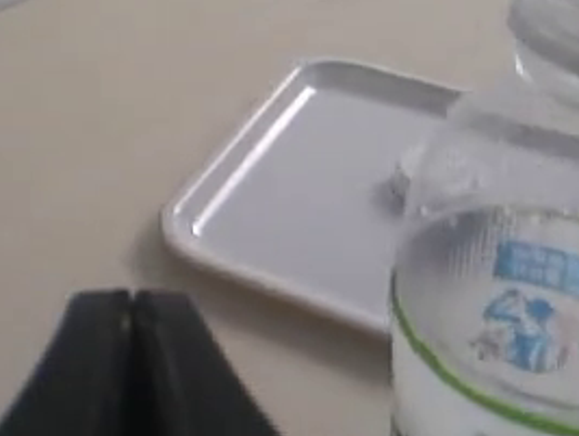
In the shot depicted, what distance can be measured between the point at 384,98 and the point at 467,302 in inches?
14.33

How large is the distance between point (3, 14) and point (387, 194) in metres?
0.277

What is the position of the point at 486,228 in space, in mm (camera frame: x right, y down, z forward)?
(39, 2, 224)

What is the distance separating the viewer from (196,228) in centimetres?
48.4

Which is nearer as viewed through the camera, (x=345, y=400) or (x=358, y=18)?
(x=345, y=400)

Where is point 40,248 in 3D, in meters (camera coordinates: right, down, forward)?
(-0.110, 0.014, 0.468)

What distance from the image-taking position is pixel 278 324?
1.462 ft

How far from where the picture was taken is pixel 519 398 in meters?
0.229

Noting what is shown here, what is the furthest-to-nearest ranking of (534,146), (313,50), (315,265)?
1. (313,50)
2. (315,265)
3. (534,146)

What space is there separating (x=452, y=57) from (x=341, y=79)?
0.075 m

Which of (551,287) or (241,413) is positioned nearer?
(241,413)

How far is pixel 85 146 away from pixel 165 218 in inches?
3.18

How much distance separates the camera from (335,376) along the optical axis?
426 millimetres

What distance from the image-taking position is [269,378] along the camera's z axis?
422 millimetres

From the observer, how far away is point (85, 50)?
60.9cm

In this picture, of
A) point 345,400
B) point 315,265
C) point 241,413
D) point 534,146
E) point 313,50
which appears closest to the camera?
point 241,413

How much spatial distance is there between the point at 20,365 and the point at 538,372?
9.58 inches

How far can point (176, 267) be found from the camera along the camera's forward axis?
46.5 cm

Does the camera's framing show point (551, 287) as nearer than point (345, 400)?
Yes

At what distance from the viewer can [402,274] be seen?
0.249m

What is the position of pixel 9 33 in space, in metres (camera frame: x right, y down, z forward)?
(-0.167, -0.109, 0.619)

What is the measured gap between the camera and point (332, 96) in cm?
58.4

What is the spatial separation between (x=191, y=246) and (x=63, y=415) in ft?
1.251
